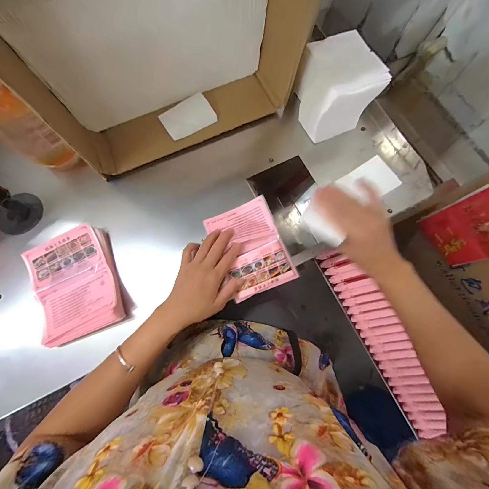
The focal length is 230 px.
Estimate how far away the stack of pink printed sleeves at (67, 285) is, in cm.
40.0
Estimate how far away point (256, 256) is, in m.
0.407
